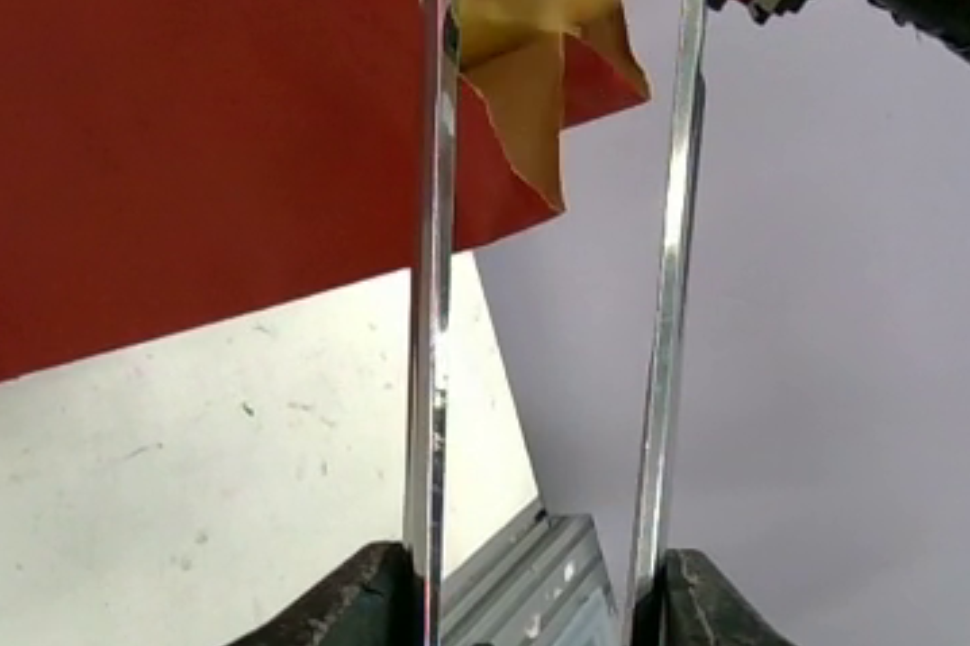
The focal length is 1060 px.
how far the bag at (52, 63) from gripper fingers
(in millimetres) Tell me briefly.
My estimate: 207 millimetres.
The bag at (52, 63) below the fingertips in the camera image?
No.
